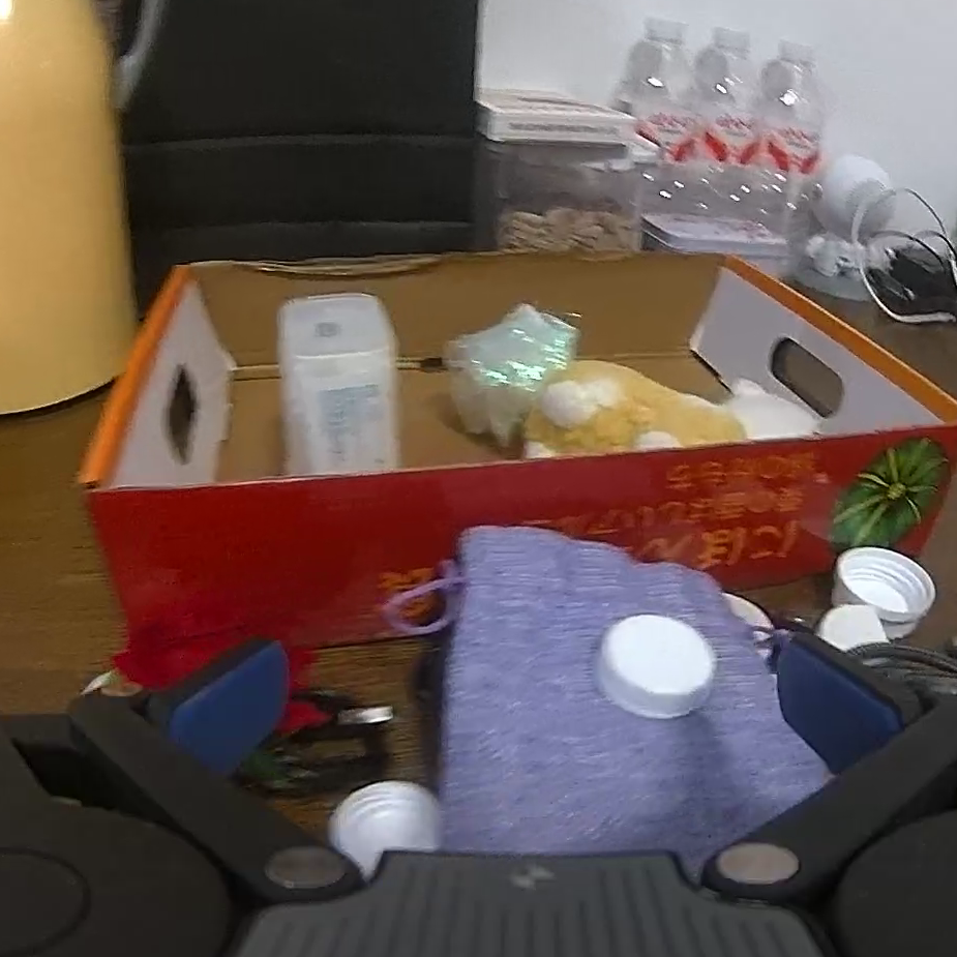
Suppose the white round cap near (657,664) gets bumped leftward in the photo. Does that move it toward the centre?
yes

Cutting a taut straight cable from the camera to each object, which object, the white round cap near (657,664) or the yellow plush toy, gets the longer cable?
the yellow plush toy

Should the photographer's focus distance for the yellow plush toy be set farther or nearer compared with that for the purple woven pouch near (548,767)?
farther

